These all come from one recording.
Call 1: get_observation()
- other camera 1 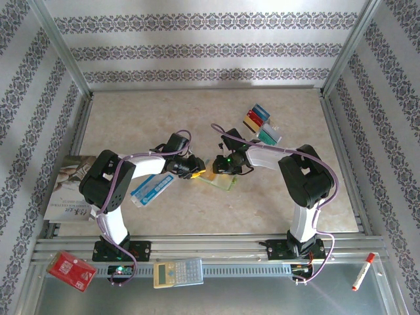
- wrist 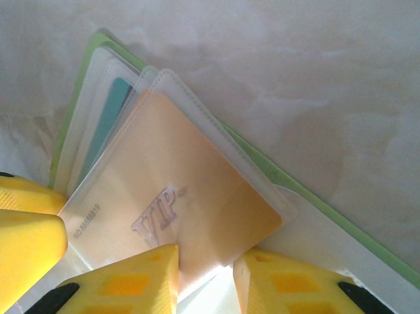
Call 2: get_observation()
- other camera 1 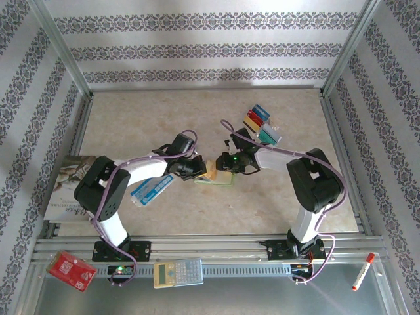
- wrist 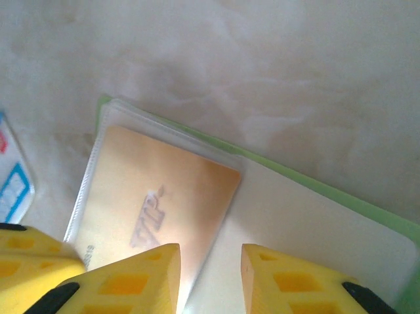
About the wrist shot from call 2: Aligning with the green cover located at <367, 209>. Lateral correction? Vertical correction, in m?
right: 0.050 meters / up: 0.022 meters
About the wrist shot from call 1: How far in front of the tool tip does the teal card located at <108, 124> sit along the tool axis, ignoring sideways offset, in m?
0.032 meters
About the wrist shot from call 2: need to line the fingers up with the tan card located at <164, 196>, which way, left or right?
left
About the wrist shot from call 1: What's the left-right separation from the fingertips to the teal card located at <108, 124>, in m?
left: 0.042 meters
